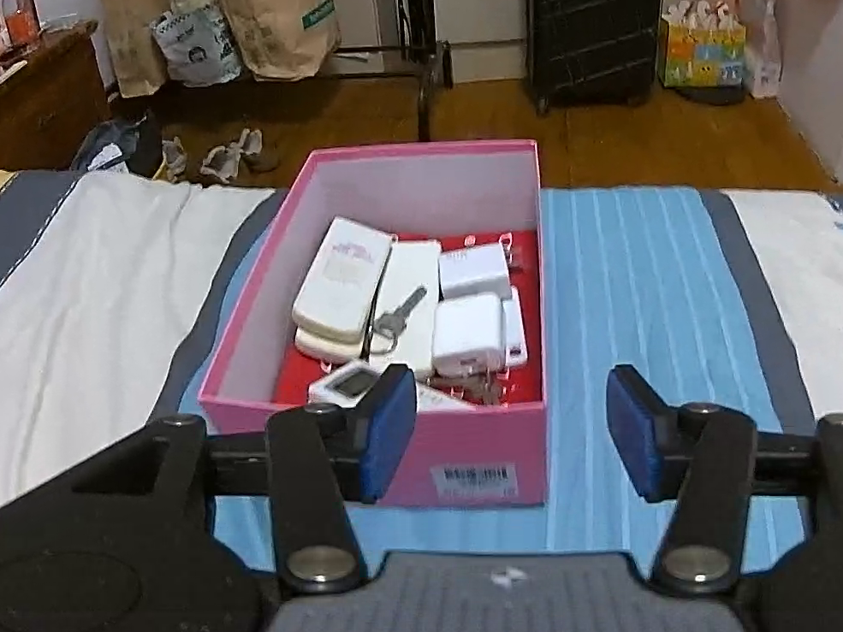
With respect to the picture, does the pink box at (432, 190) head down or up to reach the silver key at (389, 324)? down
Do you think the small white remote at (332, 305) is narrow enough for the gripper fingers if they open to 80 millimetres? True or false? true
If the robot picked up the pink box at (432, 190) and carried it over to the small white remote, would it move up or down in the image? down
